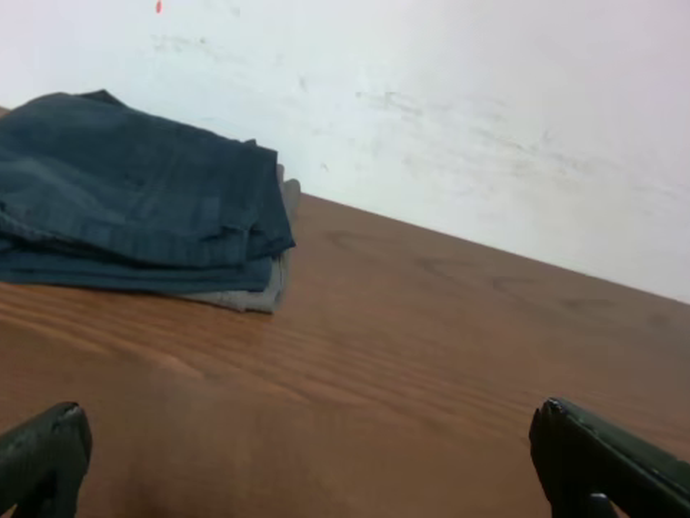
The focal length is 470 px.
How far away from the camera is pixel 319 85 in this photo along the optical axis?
53.9cm

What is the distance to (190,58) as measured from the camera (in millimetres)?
519

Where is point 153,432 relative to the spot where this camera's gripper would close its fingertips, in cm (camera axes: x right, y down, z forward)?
(-10.3, 6.6, 16.6)

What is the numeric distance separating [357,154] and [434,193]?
0.374ft

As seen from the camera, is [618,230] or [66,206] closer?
[66,206]

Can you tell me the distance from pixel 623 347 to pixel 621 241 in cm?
17.7

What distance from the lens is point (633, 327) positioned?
597mm

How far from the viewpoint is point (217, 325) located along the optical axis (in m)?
0.353

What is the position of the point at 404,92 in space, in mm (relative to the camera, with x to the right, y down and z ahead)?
(68, -193, 547)

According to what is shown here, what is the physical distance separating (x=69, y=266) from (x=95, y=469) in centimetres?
15.9

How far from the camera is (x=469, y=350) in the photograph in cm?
44.0

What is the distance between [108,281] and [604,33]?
1.840 ft

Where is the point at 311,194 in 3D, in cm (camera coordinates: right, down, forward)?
(-4.5, -8.4, 60.9)

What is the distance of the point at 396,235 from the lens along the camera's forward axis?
23.40 inches

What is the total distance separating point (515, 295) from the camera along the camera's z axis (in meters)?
0.565

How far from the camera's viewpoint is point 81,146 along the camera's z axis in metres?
0.401

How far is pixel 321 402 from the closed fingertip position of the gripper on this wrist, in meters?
0.240

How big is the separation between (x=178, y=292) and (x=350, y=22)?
1.145 feet

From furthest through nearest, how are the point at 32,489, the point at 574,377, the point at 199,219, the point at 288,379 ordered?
1. the point at 574,377
2. the point at 199,219
3. the point at 288,379
4. the point at 32,489

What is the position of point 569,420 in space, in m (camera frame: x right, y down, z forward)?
(0.040, 0.029, 0.087)

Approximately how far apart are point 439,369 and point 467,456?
0.084m

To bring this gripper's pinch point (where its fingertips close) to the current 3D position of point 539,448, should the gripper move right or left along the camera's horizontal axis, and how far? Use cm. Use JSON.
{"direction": "right", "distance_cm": 4.6}

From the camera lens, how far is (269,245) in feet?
1.313

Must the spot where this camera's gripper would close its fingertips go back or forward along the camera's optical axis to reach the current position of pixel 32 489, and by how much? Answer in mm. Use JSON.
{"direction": "back", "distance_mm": 22}

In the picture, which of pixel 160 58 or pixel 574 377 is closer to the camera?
pixel 574 377

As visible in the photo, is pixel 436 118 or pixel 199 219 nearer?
pixel 199 219

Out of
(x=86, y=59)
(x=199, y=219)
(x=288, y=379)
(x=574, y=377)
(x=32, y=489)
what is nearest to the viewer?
(x=32, y=489)
